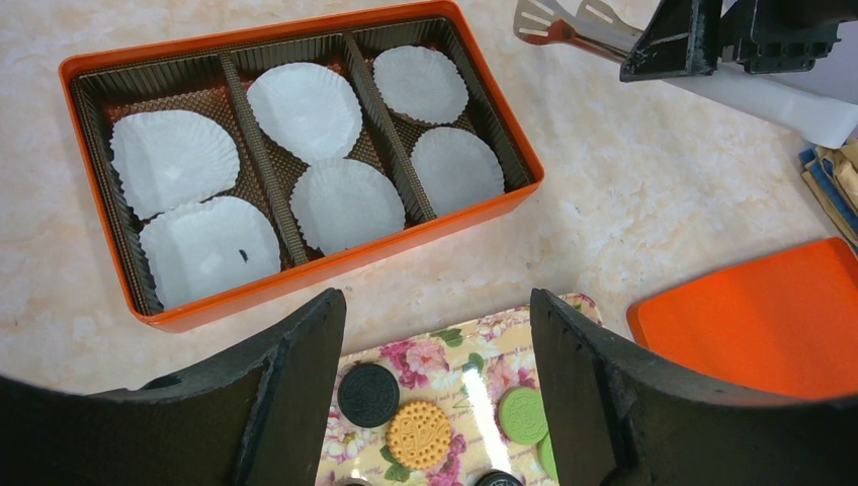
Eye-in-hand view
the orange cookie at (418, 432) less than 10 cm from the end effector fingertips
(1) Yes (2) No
2
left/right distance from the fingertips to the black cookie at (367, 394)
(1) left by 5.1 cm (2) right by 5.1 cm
1
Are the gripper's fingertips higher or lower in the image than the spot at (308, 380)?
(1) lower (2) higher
2
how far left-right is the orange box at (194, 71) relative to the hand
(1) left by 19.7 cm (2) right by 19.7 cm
1
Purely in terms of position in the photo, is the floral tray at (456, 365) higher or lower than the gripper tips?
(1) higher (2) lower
2
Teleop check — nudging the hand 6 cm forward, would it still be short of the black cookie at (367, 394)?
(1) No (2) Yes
1
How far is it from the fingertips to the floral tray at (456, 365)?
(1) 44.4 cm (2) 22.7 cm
2
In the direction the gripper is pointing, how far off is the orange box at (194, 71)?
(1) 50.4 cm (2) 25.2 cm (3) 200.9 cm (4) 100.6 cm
2
